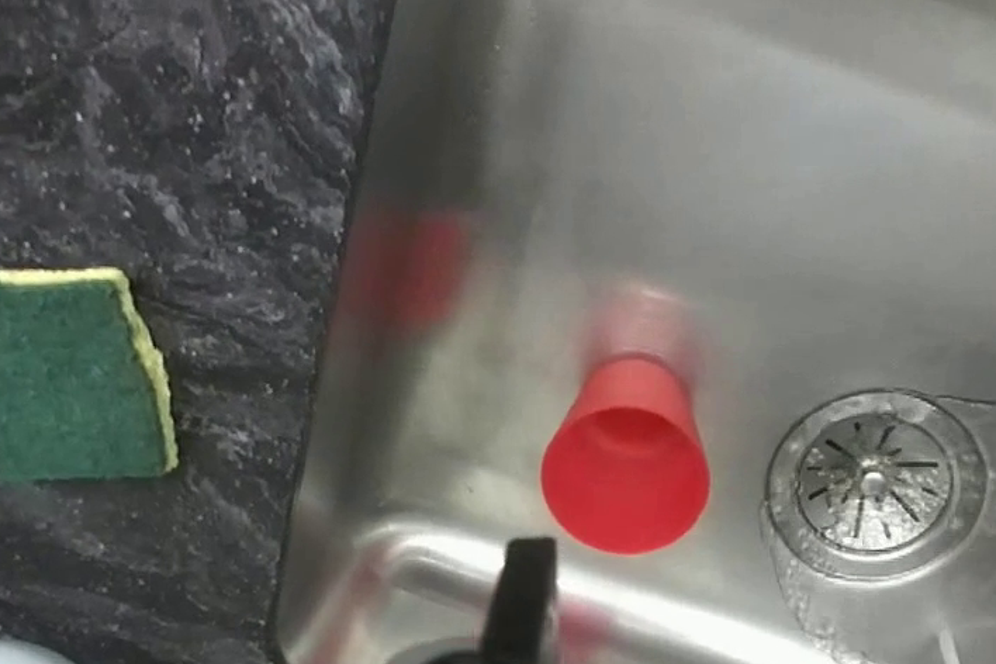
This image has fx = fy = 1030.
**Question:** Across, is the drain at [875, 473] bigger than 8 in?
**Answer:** nope

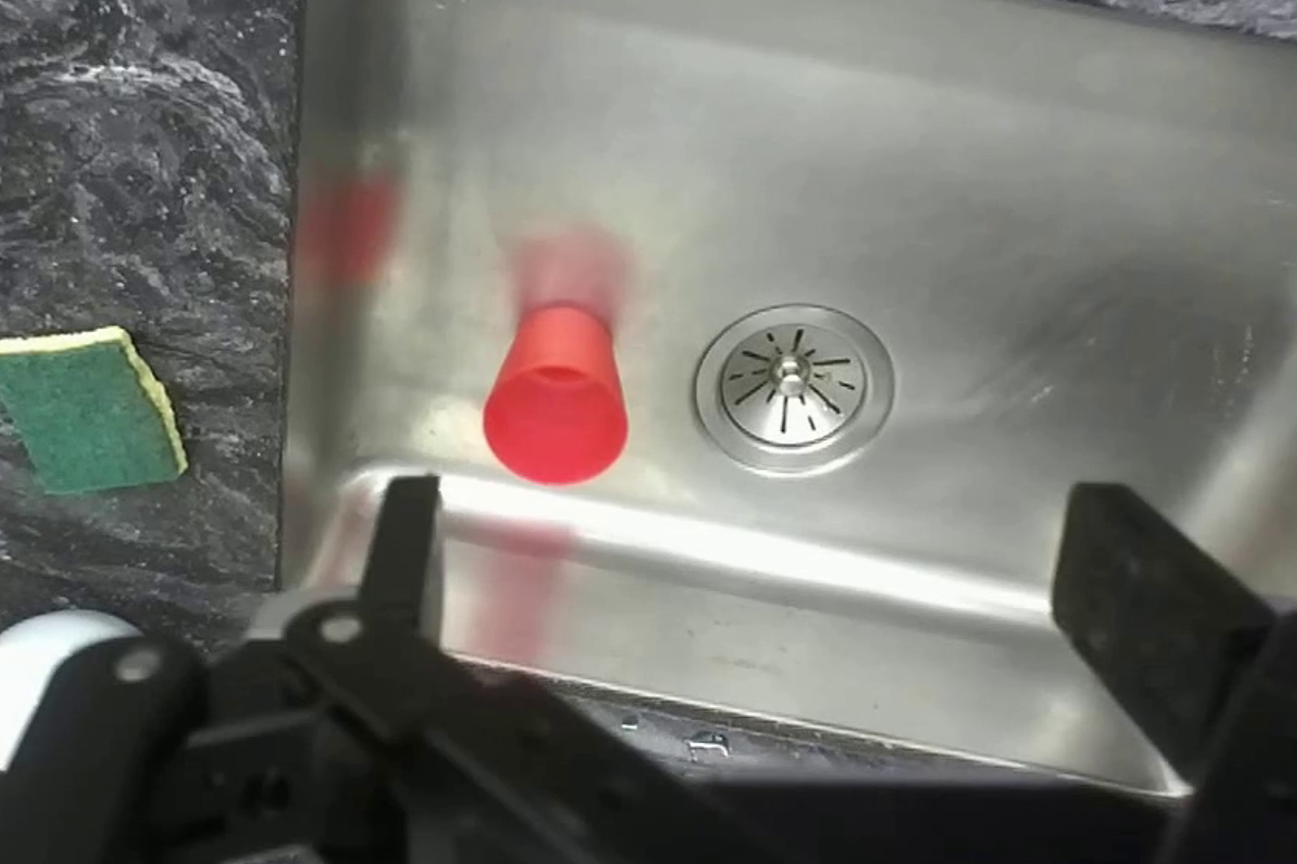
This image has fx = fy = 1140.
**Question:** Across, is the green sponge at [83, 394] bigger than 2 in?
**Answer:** yep

